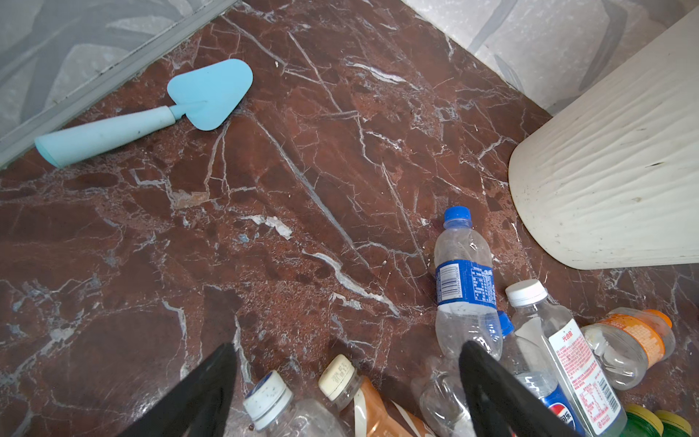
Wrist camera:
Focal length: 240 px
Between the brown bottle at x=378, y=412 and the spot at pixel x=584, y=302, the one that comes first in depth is the brown bottle at x=378, y=412.
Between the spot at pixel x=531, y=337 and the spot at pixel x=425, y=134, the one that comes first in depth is the spot at pixel x=531, y=337.
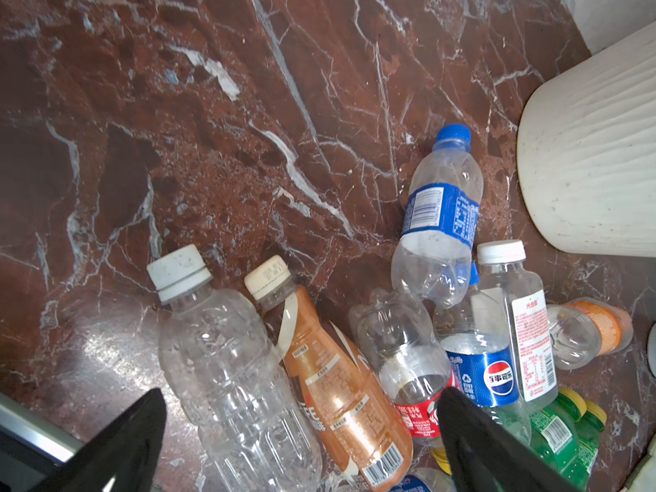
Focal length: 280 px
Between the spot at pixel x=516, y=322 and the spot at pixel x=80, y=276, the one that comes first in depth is the spot at pixel x=80, y=276.
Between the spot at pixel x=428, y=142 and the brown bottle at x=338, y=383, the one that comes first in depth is the brown bottle at x=338, y=383.
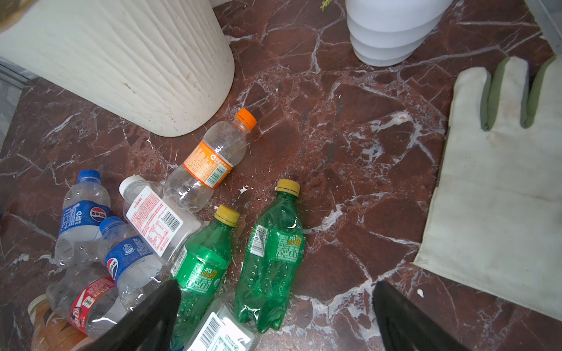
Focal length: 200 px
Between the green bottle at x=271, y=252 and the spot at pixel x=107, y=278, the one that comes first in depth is the green bottle at x=271, y=252.
